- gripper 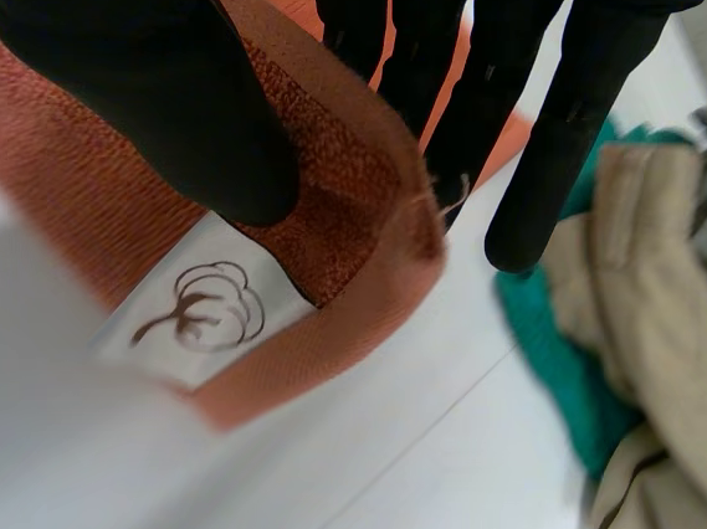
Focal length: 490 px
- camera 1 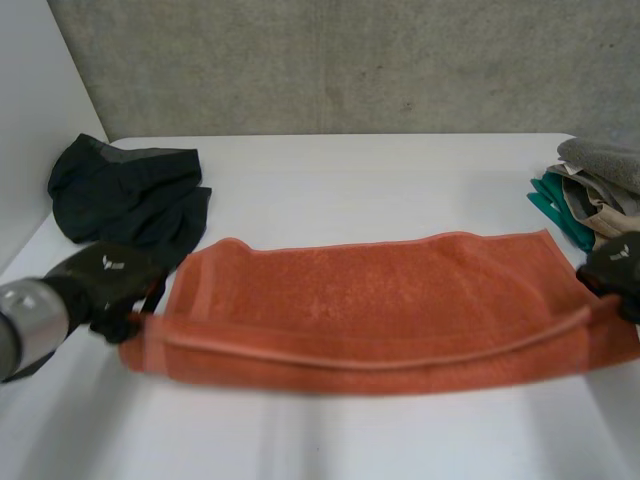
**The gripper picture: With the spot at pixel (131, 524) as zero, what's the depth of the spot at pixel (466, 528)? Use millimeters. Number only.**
74

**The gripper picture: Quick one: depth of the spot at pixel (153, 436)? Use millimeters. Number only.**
211

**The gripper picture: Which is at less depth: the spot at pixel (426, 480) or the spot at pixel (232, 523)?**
spot at pixel (232, 523)

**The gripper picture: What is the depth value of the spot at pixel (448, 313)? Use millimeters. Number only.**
286

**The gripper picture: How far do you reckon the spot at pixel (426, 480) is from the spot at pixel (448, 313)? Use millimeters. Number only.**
93

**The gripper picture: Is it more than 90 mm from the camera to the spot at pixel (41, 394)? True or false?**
True

